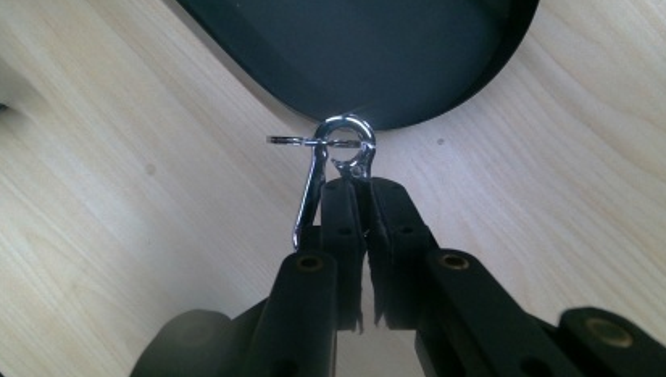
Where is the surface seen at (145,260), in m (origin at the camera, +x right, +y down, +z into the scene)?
(-0.107, 0.041, 0.198)

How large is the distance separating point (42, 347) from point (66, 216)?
0.260 ft

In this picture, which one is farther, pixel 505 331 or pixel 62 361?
pixel 62 361

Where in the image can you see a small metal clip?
[329,158]

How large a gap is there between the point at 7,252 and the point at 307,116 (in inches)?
7.50

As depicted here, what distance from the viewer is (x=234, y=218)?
196mm

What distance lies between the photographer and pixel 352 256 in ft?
0.26

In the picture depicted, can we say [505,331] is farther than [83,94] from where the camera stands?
No

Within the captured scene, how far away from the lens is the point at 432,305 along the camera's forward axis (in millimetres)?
71

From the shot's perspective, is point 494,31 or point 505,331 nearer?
point 505,331

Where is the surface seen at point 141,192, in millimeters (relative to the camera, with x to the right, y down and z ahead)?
(-109, 2, 195)

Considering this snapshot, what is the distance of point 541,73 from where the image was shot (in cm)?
19.0

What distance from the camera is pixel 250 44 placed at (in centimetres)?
18.9

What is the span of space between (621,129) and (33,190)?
33.2 cm

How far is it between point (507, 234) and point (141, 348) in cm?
22.1

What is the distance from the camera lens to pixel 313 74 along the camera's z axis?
190 mm

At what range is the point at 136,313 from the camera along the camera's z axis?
200mm

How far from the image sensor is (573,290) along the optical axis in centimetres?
20.0
